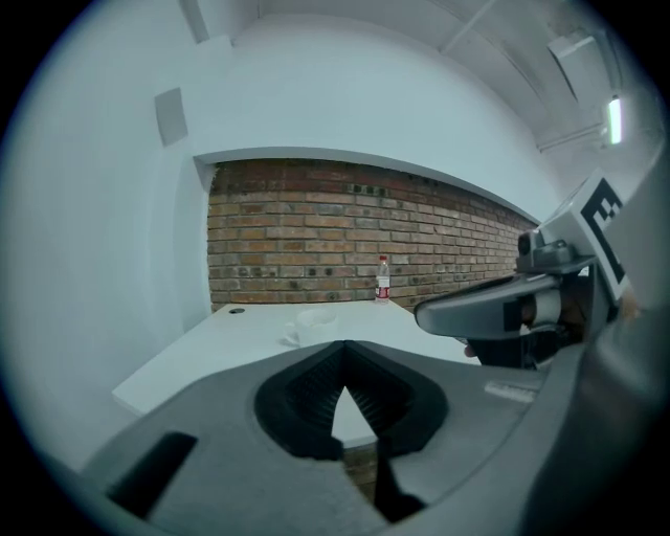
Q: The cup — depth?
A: about 325 mm
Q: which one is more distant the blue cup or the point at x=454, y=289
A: I can't tell, because I don't see any blue cup.
